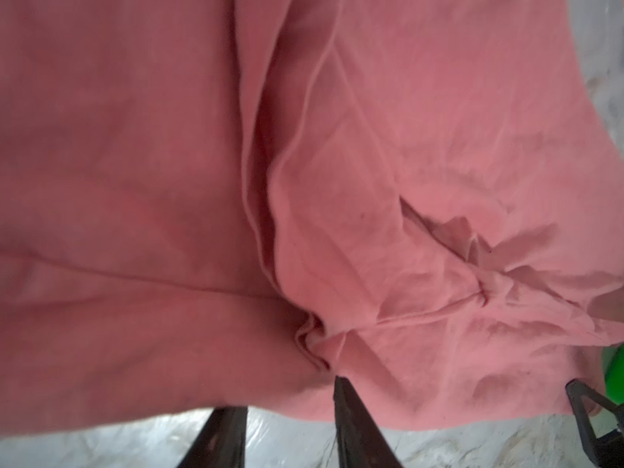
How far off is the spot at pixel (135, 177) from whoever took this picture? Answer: 7.7 centimeters
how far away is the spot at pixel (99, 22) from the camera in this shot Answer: 6.7 centimeters
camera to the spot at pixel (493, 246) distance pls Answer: 17.2 centimeters
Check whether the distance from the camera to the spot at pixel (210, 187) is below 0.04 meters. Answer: no
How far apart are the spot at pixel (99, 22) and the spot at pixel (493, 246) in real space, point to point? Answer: 20.6 centimeters
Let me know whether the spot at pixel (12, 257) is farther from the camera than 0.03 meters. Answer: yes
